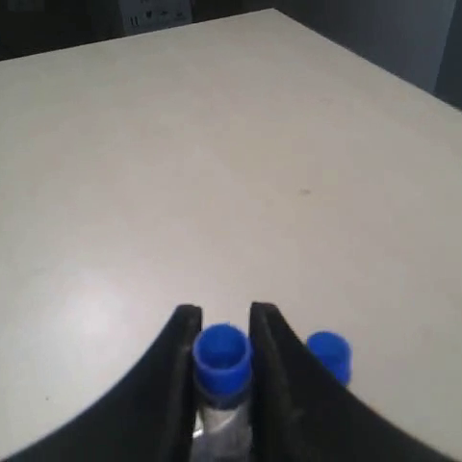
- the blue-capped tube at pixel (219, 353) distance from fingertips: 0.9in
